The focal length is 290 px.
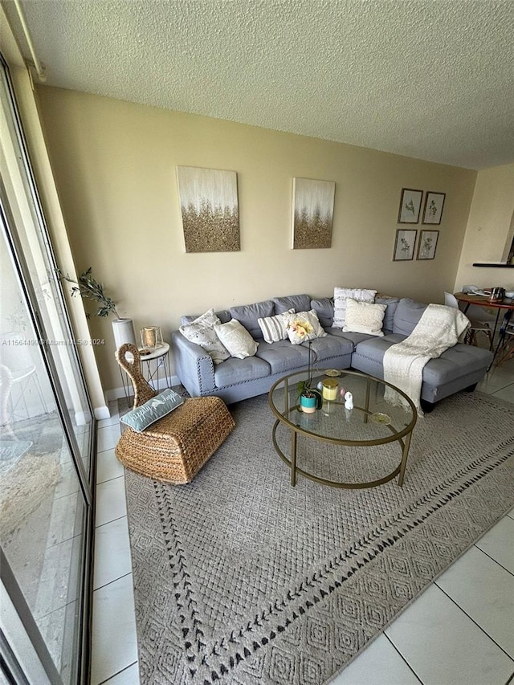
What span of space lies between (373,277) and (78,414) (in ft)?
12.8

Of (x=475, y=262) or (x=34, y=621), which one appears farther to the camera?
(x=475, y=262)

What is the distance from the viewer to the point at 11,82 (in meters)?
1.75

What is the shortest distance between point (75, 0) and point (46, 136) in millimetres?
1038

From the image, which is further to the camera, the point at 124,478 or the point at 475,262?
the point at 475,262

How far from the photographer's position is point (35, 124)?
6.05ft

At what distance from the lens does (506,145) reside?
11.2ft

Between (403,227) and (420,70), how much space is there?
2428 millimetres

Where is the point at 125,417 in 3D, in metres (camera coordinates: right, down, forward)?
(-0.82, 0.47, 1.78)

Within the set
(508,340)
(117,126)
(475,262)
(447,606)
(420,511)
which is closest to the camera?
(447,606)

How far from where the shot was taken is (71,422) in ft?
5.29

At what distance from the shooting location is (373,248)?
3965 millimetres

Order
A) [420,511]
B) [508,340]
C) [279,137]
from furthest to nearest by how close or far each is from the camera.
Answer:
[508,340] > [279,137] > [420,511]

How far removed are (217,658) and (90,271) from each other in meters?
2.59

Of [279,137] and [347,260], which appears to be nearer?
[279,137]

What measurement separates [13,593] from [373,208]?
442 centimetres

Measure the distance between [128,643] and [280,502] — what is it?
0.88m

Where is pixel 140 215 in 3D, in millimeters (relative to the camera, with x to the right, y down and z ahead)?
(-1037, -1126, 2541)

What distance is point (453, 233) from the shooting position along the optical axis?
473 cm

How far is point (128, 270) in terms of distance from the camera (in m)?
2.61

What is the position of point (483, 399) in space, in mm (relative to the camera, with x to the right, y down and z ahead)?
(2079, 524, 2633)

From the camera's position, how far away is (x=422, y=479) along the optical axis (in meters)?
1.81

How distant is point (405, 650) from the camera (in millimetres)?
1071
